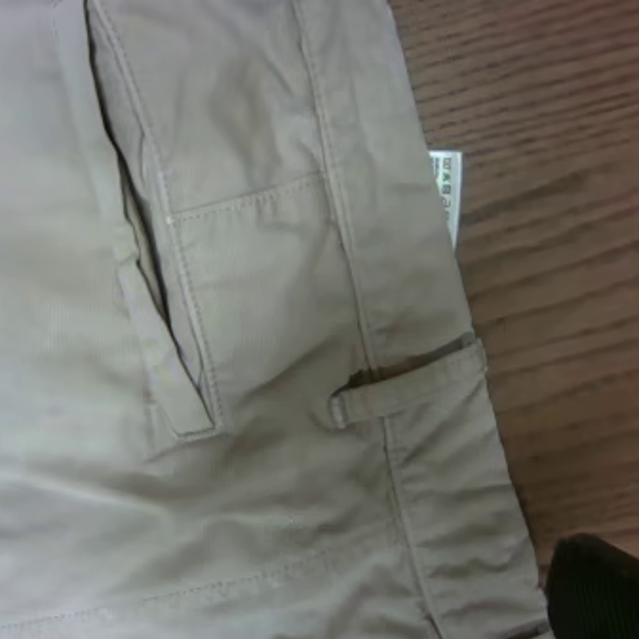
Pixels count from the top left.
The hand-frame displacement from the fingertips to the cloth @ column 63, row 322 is 0.075 m left, 0.020 m down and 0.144 m forward.
